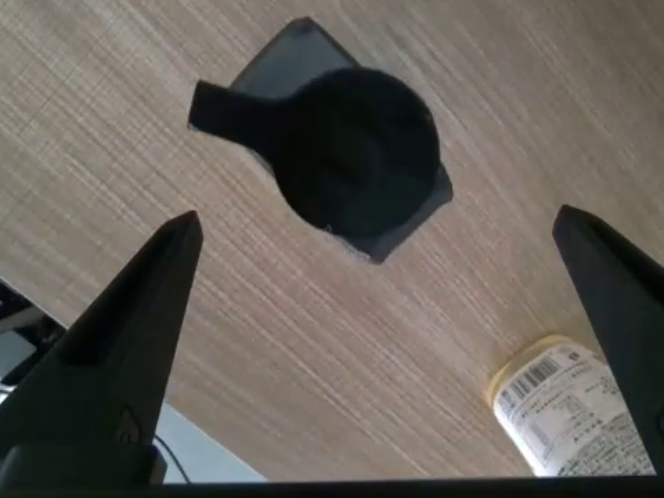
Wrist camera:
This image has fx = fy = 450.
(1) What's the depth of the yellow drink bottle at x=569, y=401 in this frame? Roughly is fine.
Solution: approx. 8in
(2) Tell me the distance from the camera to the surface at x=46, y=245. Roughly is fine.
Solution: approx. 8in
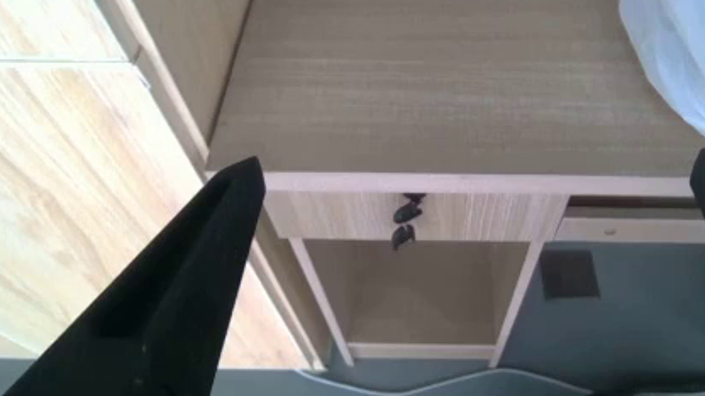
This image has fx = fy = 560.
(3) What's the depth of the white shopping bag at x=692, y=51 in this frame? Roughly is fine.
Solution: approx. 16in
(4) Tell me the distance from the camera to the surface at x=409, y=329. Roughly is fine.
Solution: approx. 39in
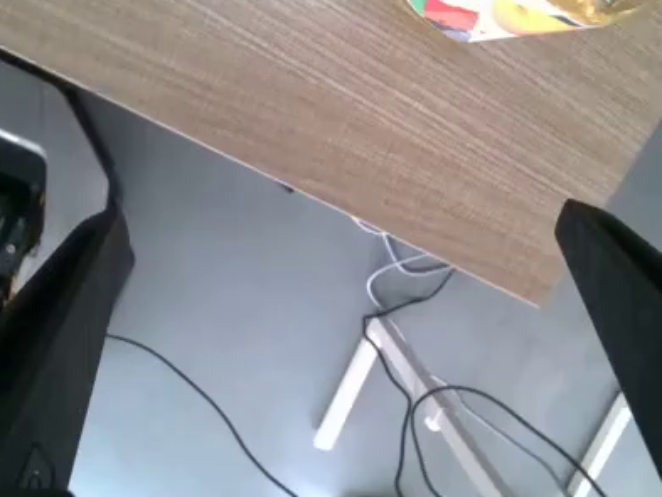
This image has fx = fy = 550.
(5) What's the depth of the surface at x=238, y=258 in this frame? Roughly is fine.
Solution: approx. 44in
(6) Tell me the distance from the camera to the surface at x=581, y=164. Roughly is fine.
Solution: approx. 15in
